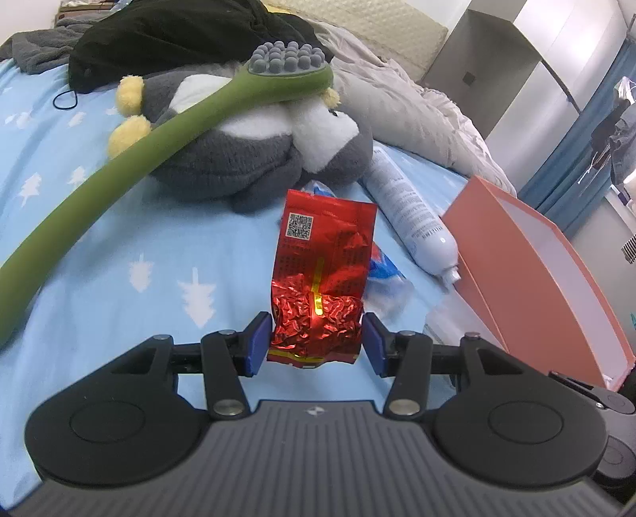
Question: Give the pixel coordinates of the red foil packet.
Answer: 322,278

